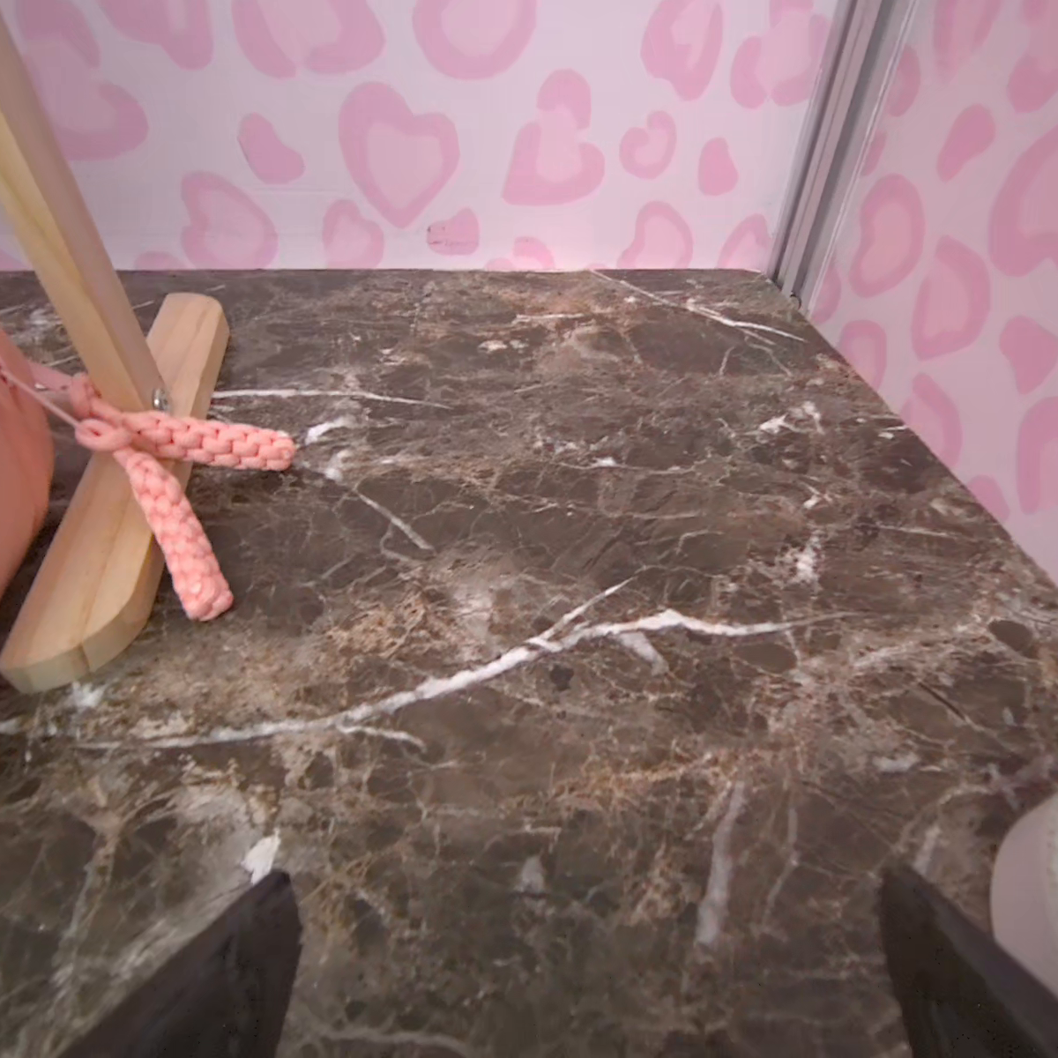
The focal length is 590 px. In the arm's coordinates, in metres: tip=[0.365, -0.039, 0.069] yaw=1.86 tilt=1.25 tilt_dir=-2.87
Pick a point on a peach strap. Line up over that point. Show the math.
Peach strap: at (142, 438)
Spot straight below the gripper: (588, 970)
Error right in the image ≈ -0.171 m
Error up in the image ≈ 0.147 m
Image right, in the arm's axes = (cos(yaw), sin(yaw)) = (cos(1.86), sin(1.86)) = (-0.285, 0.958)
Image up, in the arm's axes = (-sin(yaw), cos(yaw)) = (-0.958, -0.285)
Move = error right × image right + error up × image up = -0.171 × (-0.285, 0.958) + 0.147 × (-0.958, -0.285) = (-0.092, -0.206) m
Target = tip + move = (0.365, -0.039) + (-0.092, -0.206) = (0.273, -0.245) m
Length of the move = √((-0.092)² + (-0.206)²) = 0.226 m
Lined up before the move (within 0.02 m)? 0.226 ≥ 0.02, so no
